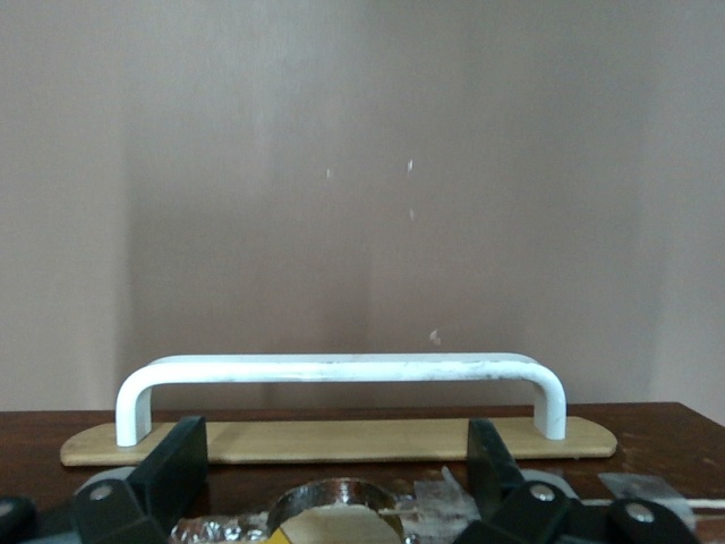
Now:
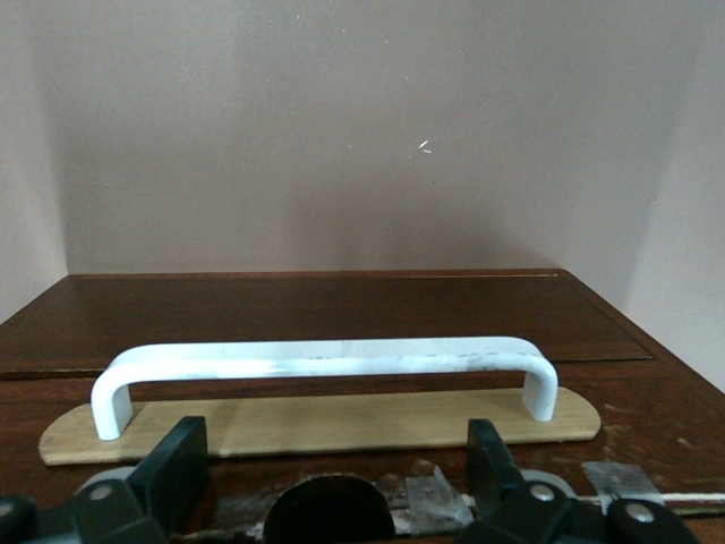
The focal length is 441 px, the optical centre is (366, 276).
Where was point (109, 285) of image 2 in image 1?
hidden
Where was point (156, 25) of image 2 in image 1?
[214, 250]
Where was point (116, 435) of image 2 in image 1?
moved
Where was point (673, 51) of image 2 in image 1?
[643, 259]
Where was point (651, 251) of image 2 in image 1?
hidden
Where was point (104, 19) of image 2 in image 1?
[175, 247]
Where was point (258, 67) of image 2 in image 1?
[293, 279]
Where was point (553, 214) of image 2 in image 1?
hidden
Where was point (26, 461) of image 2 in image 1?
moved
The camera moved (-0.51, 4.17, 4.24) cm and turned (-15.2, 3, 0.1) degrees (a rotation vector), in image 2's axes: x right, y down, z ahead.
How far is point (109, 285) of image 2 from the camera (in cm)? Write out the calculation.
Match in image 1: hidden, so can't triangulate
Depth ≈ 27.9 cm
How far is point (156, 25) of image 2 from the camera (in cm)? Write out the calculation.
Match in image 1: (214, 250)
Lens distortion: small
Corrected for the turn = (214, 250) rotated by (15.2, -3, -0.1) degrees = (178, 126)
Shift in y = 126 − 25 = 101 px
Pixels from centre = 126 − 276 = -150 px
Depth = (focal length × move down − pixels from centre × move ahead) ÷ shift = (441 × 4.17 − (-150) × 4.24) ÷ 101 = (1838.97 − (-636)) ÷ 101 = 2474.97 ÷ 101 = 24.5 cm
